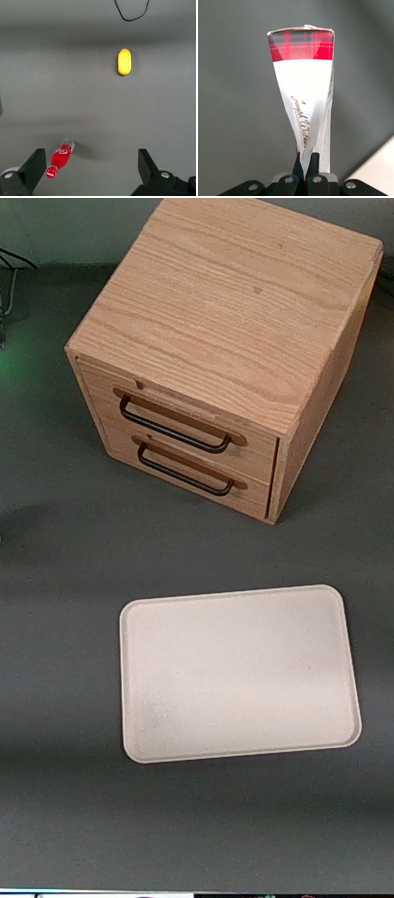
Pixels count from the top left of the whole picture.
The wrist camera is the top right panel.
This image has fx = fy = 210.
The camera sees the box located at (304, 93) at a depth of 13.9 cm.
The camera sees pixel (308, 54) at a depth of 14.1 cm.
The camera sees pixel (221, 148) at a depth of 60.0 cm.
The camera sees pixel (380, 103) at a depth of 50.9 cm.
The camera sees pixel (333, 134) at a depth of 54.1 cm.
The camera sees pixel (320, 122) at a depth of 13.8 cm.
